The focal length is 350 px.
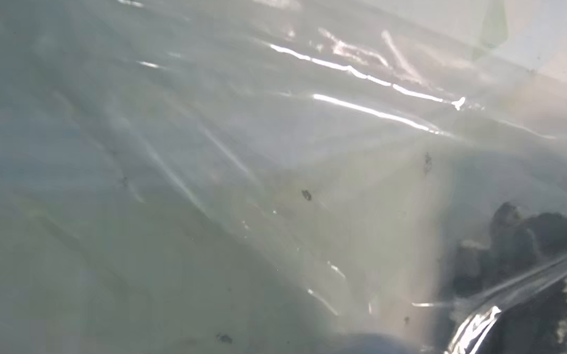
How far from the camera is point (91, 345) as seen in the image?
0.101m

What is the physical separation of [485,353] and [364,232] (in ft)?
0.195

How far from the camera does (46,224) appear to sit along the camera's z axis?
0.335 ft

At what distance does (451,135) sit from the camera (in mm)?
123

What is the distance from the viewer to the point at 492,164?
0.125m

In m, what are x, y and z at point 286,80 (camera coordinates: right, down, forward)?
(0.002, -0.027, 0.114)

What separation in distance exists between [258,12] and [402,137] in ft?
0.192

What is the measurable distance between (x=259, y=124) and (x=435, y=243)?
0.237 ft

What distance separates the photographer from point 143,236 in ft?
0.345

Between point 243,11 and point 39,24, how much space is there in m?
0.050

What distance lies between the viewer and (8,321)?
0.099 m

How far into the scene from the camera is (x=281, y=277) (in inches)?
4.32

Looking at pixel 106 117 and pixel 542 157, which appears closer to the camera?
pixel 106 117

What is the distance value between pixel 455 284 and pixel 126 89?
12.0 centimetres

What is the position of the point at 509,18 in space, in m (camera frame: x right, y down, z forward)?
(0.090, -0.060, 0.130)

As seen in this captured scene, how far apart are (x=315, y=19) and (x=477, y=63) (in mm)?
64

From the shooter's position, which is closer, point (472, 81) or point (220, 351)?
point (220, 351)

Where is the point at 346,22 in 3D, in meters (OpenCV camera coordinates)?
(0.022, -0.047, 0.118)

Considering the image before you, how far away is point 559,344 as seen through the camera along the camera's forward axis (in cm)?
9.9

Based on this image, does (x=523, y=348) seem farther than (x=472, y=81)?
No

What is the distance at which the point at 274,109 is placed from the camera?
113mm
